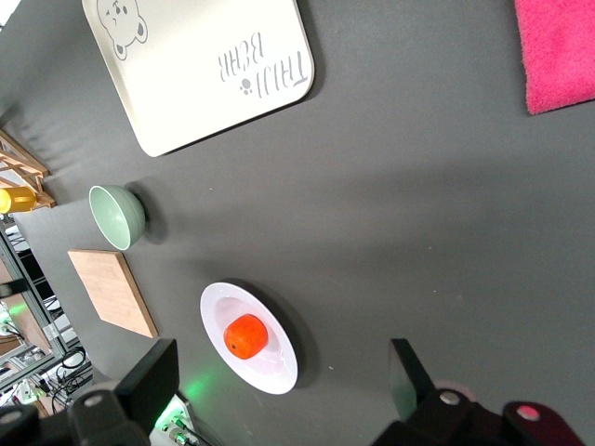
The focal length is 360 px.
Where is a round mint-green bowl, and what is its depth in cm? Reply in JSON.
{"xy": [110, 216], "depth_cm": 72.6}
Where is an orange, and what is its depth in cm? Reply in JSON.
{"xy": [244, 336], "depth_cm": 57.2}
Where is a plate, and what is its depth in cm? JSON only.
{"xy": [271, 371], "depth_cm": 61.4}
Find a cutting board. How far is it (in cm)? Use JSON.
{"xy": [104, 271], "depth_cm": 93.8}
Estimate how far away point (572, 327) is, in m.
0.322
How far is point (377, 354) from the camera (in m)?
0.481
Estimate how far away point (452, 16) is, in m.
0.286
